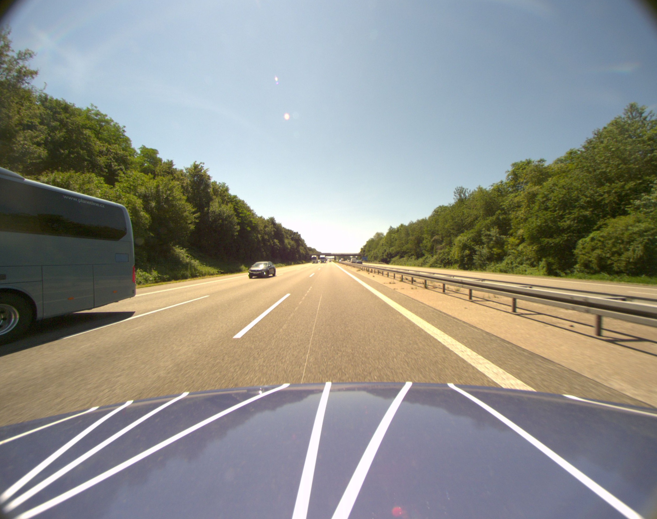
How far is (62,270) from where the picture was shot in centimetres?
568

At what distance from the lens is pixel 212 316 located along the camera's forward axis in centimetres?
740

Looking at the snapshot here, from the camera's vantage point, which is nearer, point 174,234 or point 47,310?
point 47,310

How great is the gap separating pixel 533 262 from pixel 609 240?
14563 millimetres

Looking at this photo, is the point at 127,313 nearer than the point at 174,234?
Yes

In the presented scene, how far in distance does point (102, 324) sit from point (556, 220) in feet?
126

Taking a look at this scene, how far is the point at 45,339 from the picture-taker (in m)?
5.47

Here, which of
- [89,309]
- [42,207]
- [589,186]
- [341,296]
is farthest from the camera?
[589,186]

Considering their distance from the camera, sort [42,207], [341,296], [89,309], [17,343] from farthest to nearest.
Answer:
[341,296] → [89,309] → [42,207] → [17,343]

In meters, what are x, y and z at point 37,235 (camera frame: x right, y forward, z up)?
(-6.57, 5.39, 0.54)

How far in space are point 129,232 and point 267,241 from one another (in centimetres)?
5966

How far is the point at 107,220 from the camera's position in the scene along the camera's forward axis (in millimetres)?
7083

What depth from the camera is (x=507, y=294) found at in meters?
6.06

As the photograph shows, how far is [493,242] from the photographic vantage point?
4005 cm

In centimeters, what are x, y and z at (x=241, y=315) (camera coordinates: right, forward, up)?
(-271, 740, -176)

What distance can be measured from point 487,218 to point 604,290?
116ft

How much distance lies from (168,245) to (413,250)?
230 feet

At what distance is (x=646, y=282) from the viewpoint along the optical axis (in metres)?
18.3

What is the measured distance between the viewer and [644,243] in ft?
62.6

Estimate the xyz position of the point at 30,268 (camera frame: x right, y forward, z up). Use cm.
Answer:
(-636, 508, -20)

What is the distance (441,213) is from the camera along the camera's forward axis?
71008mm

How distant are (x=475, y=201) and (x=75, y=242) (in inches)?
2256

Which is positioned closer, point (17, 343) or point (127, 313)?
point (17, 343)
